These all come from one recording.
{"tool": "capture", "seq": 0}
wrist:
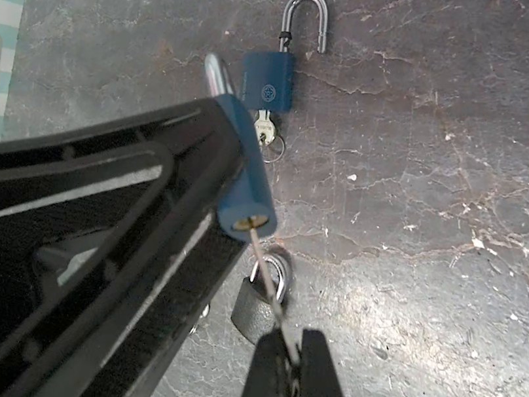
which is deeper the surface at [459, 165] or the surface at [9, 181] surface at [459, 165]
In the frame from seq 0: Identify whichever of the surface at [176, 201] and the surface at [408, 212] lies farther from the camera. surface at [408, 212]
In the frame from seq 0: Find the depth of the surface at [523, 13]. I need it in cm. 18.3
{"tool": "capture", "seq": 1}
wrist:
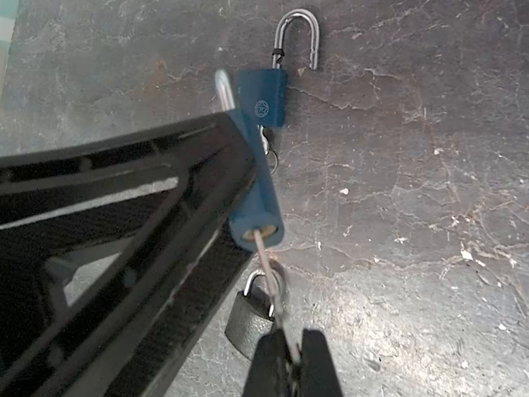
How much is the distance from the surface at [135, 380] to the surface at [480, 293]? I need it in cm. 17.2
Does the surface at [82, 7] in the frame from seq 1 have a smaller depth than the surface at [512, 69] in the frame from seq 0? no
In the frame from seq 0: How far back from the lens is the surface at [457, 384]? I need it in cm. 22.0
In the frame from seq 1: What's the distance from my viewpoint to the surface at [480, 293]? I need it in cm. 21.2
